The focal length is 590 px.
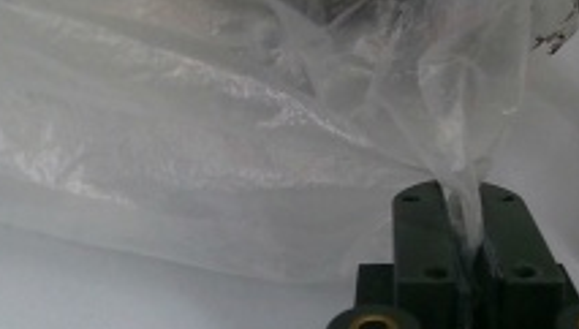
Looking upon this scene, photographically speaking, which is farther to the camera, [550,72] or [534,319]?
[550,72]

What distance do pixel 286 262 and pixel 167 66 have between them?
0.073 metres

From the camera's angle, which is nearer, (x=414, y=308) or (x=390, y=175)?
(x=414, y=308)

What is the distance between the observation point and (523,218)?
0.084m

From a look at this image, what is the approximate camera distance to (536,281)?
0.069 m

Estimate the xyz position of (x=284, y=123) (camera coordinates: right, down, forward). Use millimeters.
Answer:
(-1, -10, 148)

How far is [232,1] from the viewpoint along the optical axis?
0.177 meters

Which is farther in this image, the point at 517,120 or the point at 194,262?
the point at 517,120

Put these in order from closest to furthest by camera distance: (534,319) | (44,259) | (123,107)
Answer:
1. (534,319)
2. (44,259)
3. (123,107)

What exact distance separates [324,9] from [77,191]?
83mm

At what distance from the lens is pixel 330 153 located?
0.462 feet

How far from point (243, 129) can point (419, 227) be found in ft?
0.236

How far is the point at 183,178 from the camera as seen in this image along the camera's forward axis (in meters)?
0.135

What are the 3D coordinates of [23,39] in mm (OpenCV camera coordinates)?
(-71, -34, 178)

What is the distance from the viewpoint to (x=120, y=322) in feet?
0.408

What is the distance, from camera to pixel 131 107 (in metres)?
0.157

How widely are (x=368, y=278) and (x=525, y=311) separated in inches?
0.91

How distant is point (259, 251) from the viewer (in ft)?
0.390

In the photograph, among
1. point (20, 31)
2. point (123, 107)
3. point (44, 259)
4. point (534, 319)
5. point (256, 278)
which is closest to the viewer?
point (534, 319)

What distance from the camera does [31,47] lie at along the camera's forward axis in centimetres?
17.6

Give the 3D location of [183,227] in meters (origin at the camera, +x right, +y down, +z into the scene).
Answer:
(-0.020, 0.013, 0.124)
